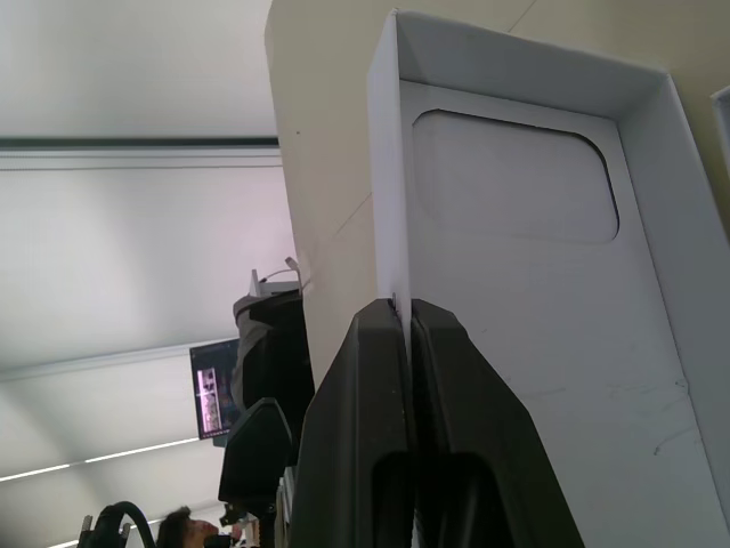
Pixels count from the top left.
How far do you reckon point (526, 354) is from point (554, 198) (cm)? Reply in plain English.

Between point (526, 354) and point (554, 198), the distance is 4.8 cm.

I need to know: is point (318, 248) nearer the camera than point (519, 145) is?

Nope

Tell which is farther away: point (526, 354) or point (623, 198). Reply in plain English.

Of point (526, 354) and point (623, 198), the camera is farther from point (623, 198).

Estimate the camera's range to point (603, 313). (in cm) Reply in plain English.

The depth of point (603, 313) is 12.2 cm.

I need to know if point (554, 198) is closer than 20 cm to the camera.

Yep

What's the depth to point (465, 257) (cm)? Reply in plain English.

The range from the camera to point (465, 257) is 11.5 cm.

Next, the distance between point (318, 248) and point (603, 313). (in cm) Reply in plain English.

Going straight from point (318, 248) to point (603, 313) covers 44.8 cm.

